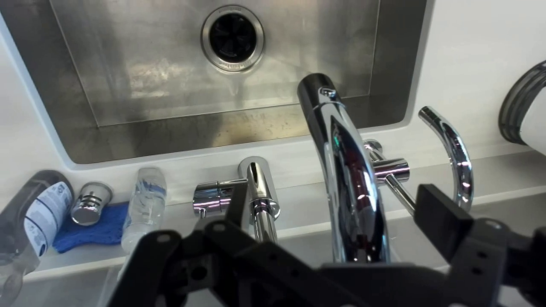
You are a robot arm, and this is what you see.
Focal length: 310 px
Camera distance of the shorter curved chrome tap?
12.7 inches
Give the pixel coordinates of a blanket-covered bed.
I'd need a view that shows the blanket-covered bed, and this one doesn't.
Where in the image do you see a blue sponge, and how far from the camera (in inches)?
x=96, y=226, 18.4 inches
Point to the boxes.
I can't find the boxes in this picture.
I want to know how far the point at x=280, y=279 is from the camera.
3.2 inches
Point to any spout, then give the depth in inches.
x=352, y=179, 6.8 inches
